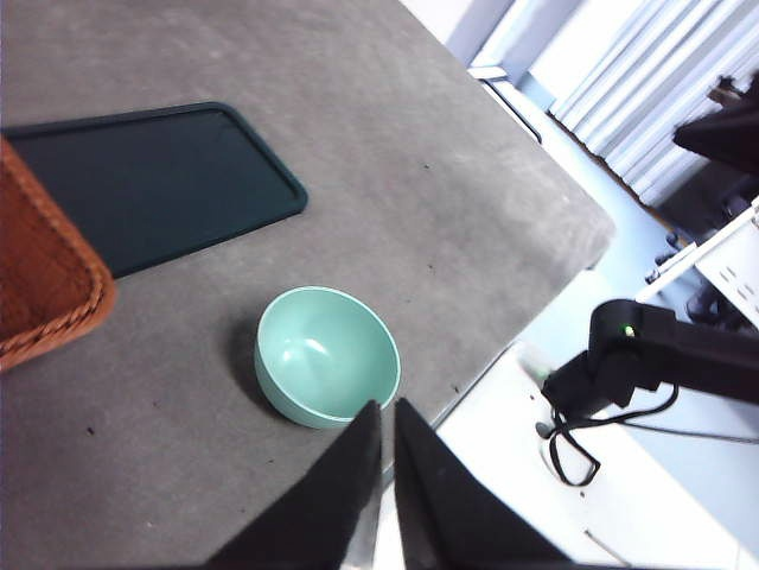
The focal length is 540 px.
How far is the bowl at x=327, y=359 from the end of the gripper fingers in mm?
353 mm
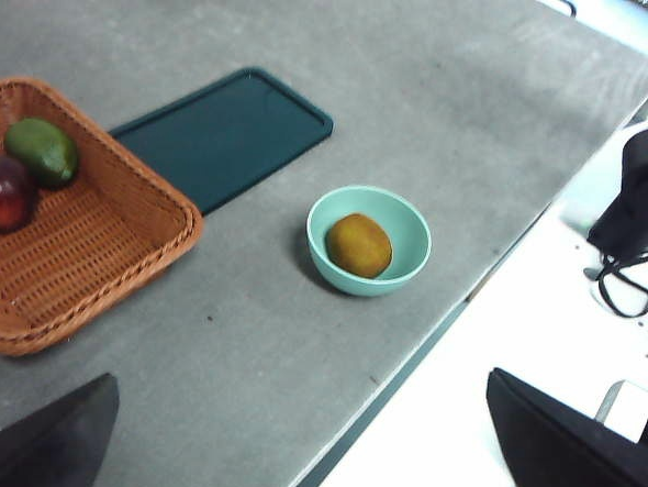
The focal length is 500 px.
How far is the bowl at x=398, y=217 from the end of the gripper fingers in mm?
408 mm
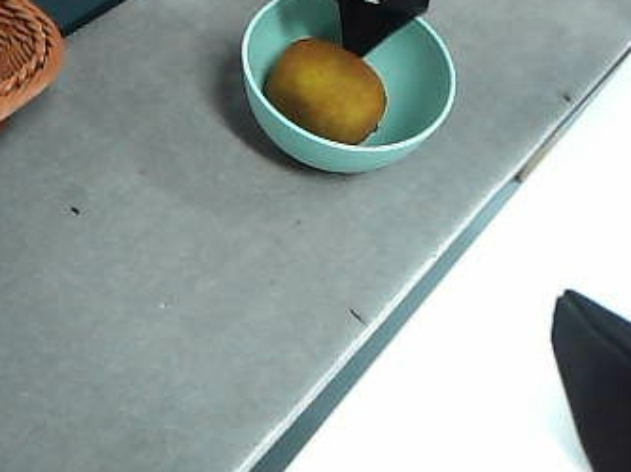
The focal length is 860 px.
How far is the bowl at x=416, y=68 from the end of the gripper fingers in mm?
398 mm
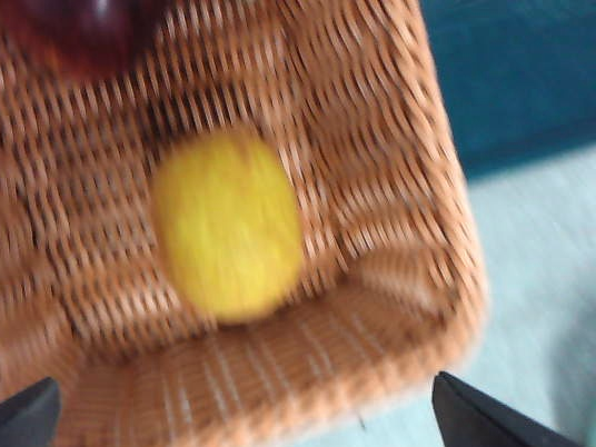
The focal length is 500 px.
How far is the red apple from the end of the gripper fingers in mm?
129 mm
